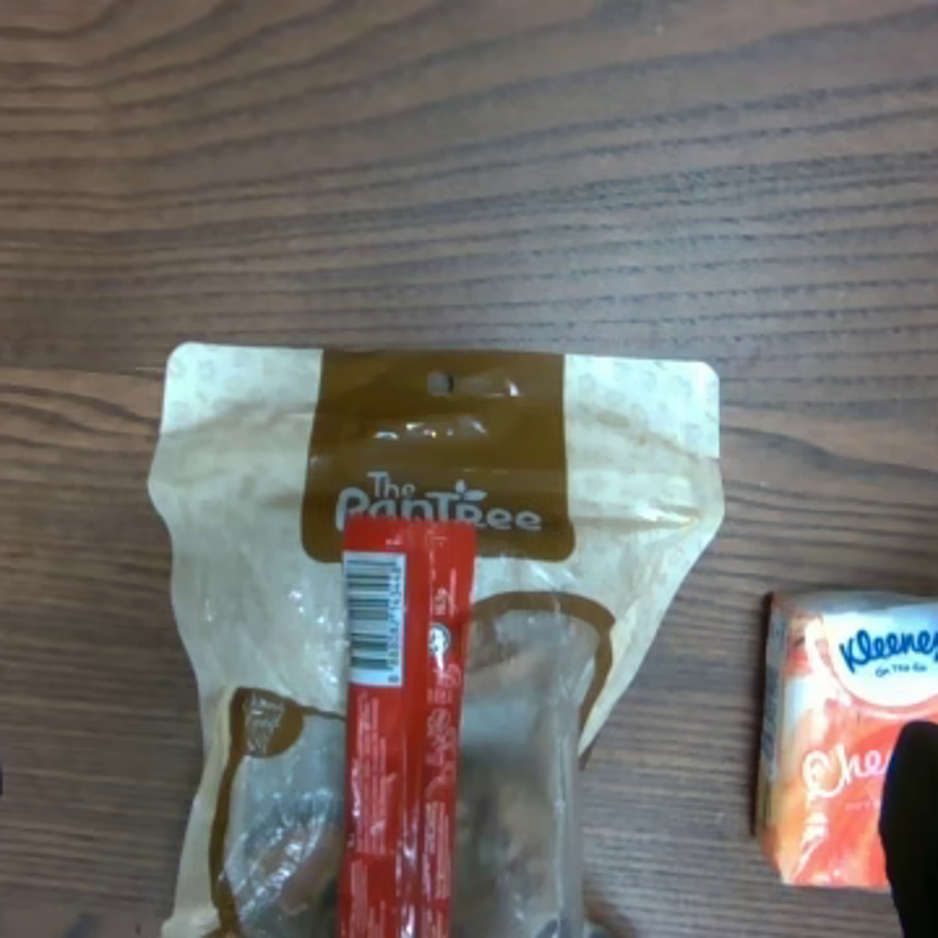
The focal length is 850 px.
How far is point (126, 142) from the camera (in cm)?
24.3
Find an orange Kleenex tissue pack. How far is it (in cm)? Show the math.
Position in the image: (876, 663)
Opposite edges: (864, 886), (884, 592)
Size in the image = sqrt((884 - 864)**2 + (886 - 592)**2) = 295 px
Actual size ~ 7.8 cm
Distance from the camera = focal length * actual size / size in the image = 850 * 7.8 / 295 = 22.5 cm
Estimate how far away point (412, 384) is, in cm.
23.7
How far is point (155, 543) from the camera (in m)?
0.25
